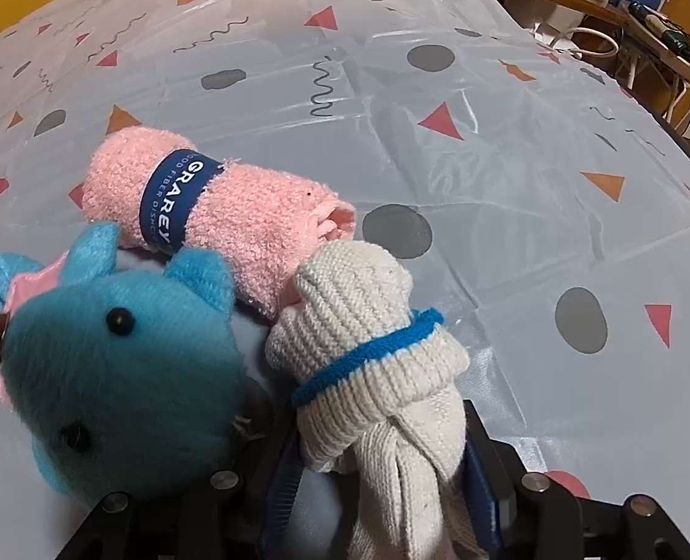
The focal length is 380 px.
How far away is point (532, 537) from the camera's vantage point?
0.06m

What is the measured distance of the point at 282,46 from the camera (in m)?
0.23

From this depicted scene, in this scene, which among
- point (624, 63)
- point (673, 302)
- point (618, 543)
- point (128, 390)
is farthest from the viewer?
point (624, 63)

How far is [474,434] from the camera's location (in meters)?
0.09

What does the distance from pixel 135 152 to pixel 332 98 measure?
0.12 meters

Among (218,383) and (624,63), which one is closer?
(218,383)

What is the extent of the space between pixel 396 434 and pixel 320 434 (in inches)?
0.74

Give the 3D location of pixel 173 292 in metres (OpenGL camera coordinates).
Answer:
(-0.044, -0.003, -0.091)

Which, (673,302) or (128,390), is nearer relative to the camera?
(128,390)

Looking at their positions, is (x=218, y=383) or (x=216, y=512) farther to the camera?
(x=218, y=383)

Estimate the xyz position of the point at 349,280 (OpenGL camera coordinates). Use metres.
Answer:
(0.001, 0.000, -0.095)

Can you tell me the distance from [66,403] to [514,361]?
147 mm

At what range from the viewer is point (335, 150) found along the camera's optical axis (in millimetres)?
185

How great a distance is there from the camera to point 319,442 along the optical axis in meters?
0.09

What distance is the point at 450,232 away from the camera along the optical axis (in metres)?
0.16

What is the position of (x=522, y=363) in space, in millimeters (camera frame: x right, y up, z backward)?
(68, -32, -132)

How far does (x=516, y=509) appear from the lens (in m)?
0.06

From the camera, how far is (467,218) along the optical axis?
166 millimetres

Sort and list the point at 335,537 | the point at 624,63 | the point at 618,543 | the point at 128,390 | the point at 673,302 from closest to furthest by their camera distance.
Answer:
the point at 618,543 < the point at 128,390 < the point at 335,537 < the point at 673,302 < the point at 624,63

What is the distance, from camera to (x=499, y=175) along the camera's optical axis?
183 millimetres

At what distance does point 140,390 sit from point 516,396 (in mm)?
123

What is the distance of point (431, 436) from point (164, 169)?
4.90 inches

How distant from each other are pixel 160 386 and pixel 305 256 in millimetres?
56
